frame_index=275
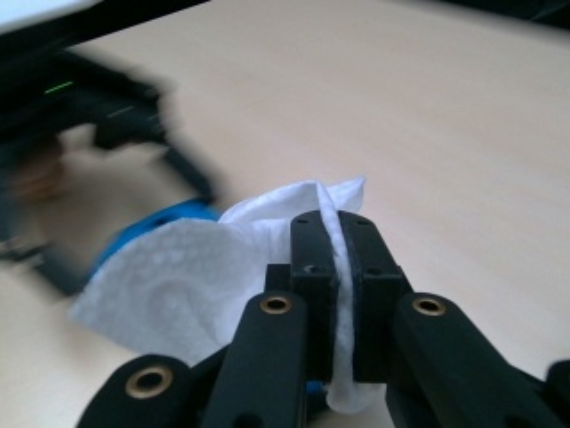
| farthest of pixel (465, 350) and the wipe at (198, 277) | the wipe at (198, 277) |
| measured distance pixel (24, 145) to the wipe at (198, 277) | 13.1cm |
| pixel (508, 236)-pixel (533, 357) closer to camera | pixel (533, 357) |
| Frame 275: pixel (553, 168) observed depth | 24.4cm |
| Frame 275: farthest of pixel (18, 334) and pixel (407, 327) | pixel (18, 334) |
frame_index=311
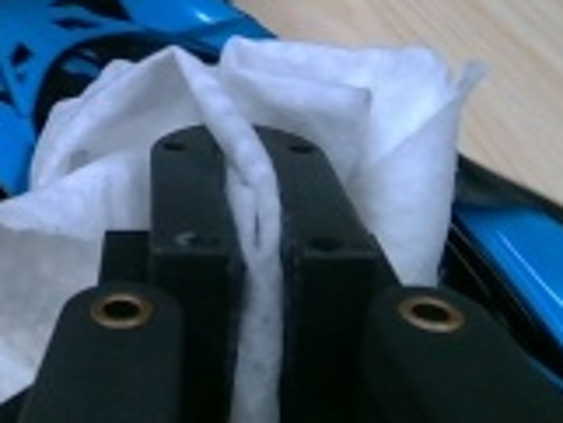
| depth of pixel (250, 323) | 8.2cm |
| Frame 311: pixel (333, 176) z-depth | 9.0cm |
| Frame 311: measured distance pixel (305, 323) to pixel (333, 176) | 2.1cm |
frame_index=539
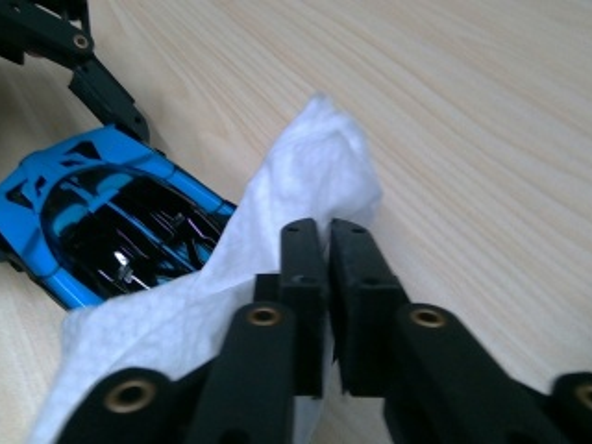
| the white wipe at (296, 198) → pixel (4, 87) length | 19.7cm |
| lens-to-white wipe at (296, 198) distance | 12.1cm |
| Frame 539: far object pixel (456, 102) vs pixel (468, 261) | pixel (456, 102) |
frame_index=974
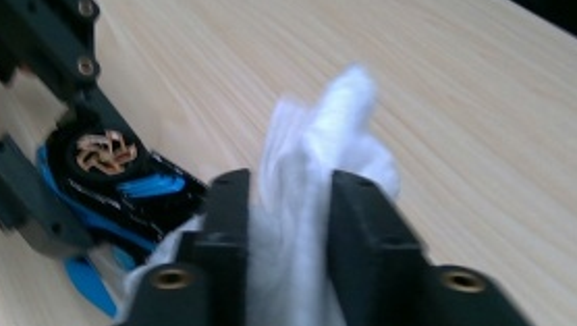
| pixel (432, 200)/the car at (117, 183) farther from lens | pixel (432, 200) |
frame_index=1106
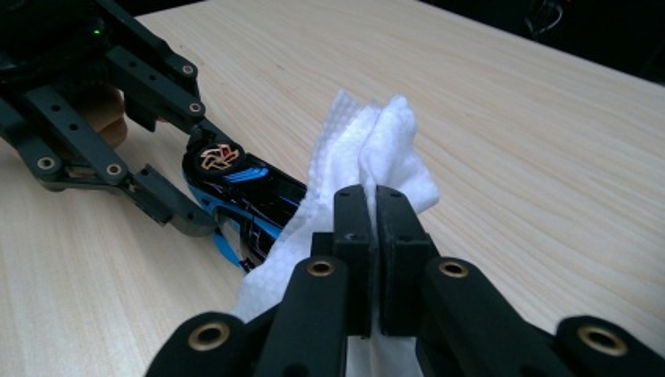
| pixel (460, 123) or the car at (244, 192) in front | the car at (244, 192) |
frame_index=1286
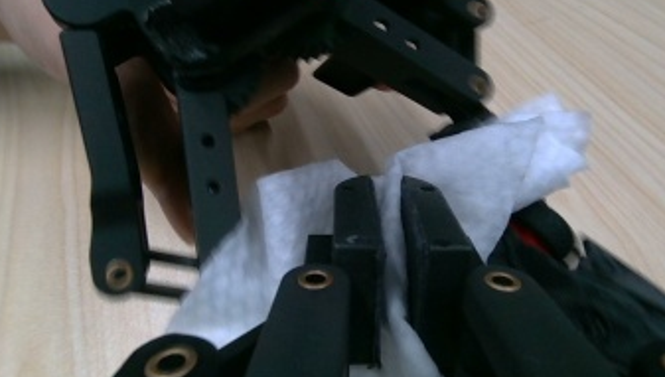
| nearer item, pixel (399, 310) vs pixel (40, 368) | pixel (399, 310) |
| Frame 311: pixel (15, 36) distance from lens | 14.4cm |
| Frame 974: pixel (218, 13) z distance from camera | 31.0cm |
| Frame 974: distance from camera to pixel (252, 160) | 22.3cm |
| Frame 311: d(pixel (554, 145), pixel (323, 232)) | 11.5cm |
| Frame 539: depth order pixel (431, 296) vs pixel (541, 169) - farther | pixel (541, 169) |
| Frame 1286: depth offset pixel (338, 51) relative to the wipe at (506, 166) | 2.7cm |
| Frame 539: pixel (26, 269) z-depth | 13.0cm |
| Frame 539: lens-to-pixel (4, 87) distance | 21.3cm |
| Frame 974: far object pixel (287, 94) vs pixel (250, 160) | pixel (287, 94) |
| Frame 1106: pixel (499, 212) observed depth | 21.0cm |
